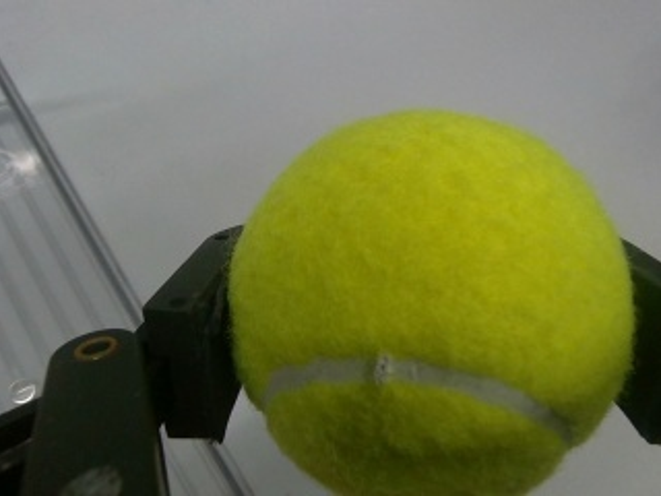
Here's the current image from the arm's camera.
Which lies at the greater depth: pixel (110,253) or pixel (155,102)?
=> pixel (155,102)
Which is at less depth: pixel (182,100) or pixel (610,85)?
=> pixel (182,100)
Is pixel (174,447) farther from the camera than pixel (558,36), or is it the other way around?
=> pixel (558,36)
